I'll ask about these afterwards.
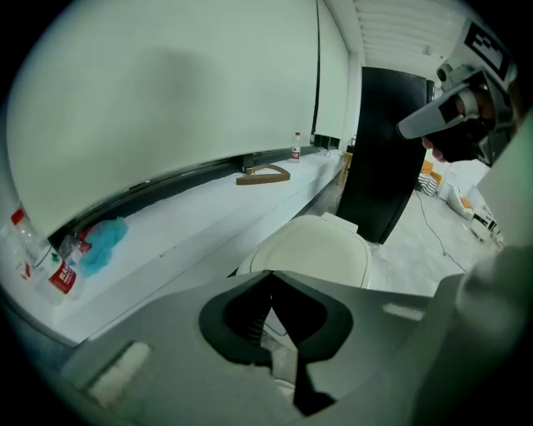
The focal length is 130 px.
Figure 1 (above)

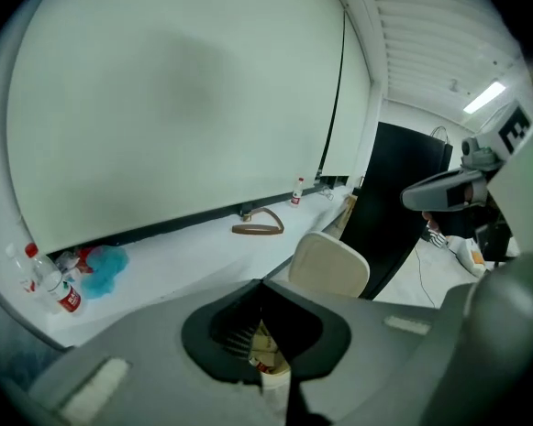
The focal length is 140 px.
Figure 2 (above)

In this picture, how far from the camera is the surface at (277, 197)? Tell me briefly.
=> About 1.052 m from the camera.
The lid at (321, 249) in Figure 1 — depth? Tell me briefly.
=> I'd estimate 0.248 m.
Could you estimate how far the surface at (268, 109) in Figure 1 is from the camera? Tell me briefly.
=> The surface at (268, 109) in Figure 1 sits about 0.564 m away.
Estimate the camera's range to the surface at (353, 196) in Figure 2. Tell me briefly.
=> Roughly 1.586 m.
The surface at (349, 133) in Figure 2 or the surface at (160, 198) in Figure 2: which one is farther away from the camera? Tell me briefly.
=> That would be the surface at (349, 133) in Figure 2.
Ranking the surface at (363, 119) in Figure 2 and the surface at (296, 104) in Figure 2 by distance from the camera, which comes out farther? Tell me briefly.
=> It's the surface at (363, 119) in Figure 2.
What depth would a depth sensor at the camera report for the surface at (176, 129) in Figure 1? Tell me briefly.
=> Close to 0.303 m.
